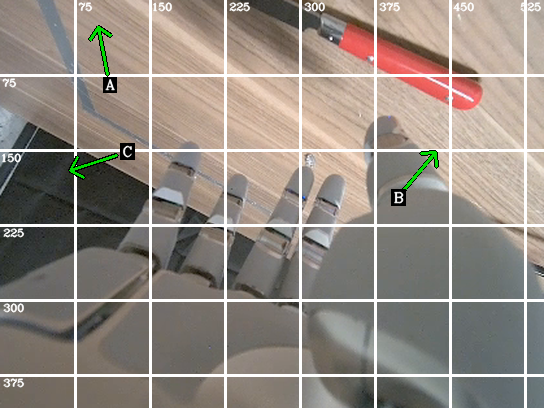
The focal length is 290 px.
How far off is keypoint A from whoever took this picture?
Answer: 261 mm
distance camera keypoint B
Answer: 224 mm
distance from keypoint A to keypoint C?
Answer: 487 mm
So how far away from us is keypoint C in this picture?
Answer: 646 mm
